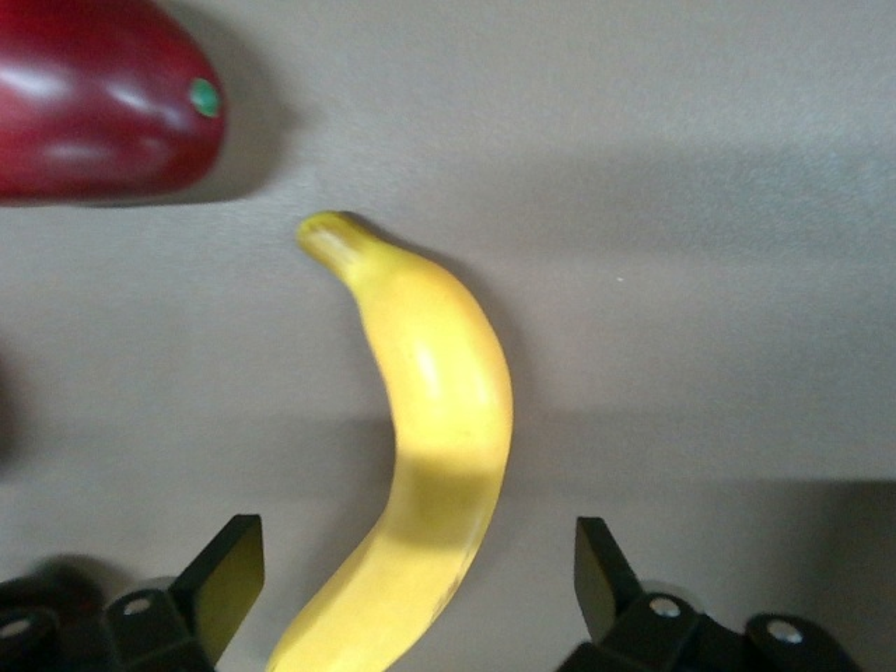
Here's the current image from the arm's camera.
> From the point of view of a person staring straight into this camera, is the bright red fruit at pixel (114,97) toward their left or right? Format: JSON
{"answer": "right"}
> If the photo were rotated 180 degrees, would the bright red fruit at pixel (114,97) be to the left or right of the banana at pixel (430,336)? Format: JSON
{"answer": "right"}
